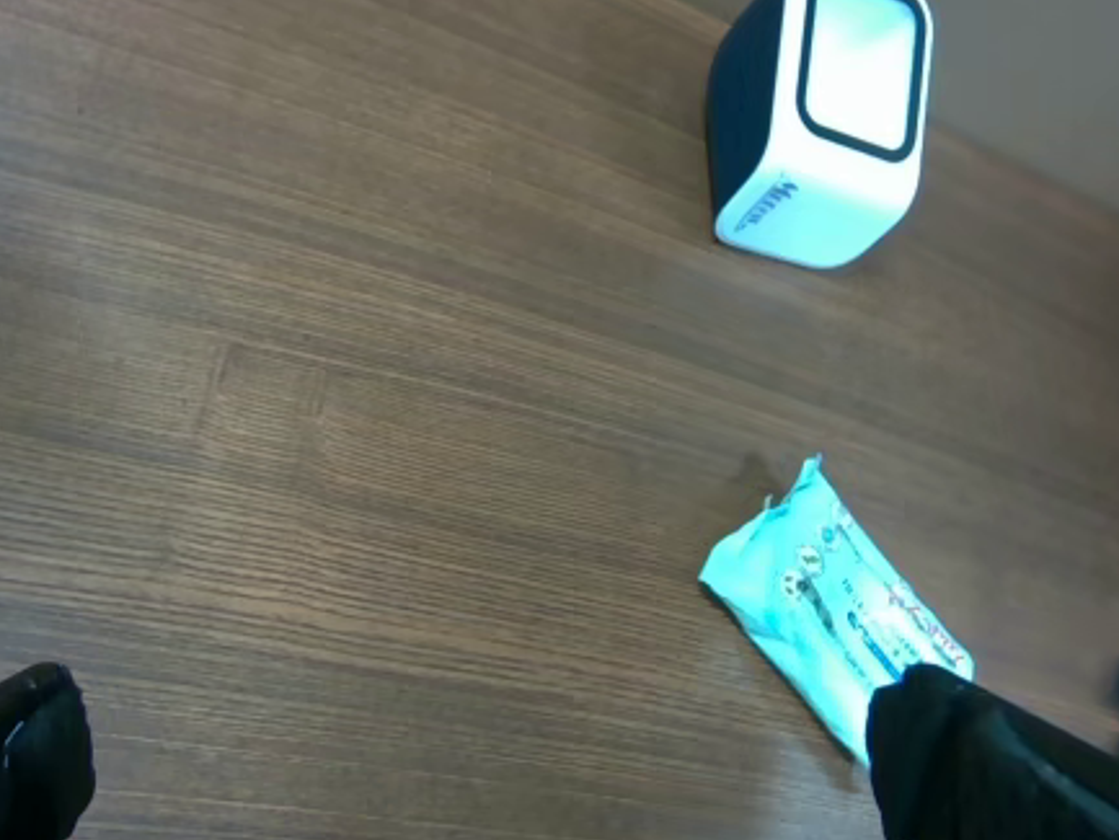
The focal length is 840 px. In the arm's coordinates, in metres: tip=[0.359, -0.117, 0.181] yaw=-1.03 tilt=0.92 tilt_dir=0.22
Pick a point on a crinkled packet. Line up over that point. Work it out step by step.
Crinkled packet: pixel (838, 621)
Where the gripper would land: (250, 741)
Gap right in the image ≈ 0.225 m
Gap up in the image ≈ 0.048 m
Image right, in the arm's axes = (cos(yaw), sin(yaw)) = (cos(-1.03), sin(-1.03)) = (0.515, -0.857)
Image up, in the arm's axes = (-sin(yaw), cos(yaw)) = (0.857, 0.515)
Move = gap right × image right + gap up × image up = 0.225 × (0.515, -0.857) + 0.048 × (0.857, 0.515) = (0.157, -0.168) m
Goal = tip + move = (0.359, -0.117) + (0.157, -0.168) = (0.516, -0.285) m
Length of the move = √(0.157² + (-0.168)²) = 0.230 m
Lined up to begin with (within 0.02 m)? 0.230 ≥ 0.02, so no
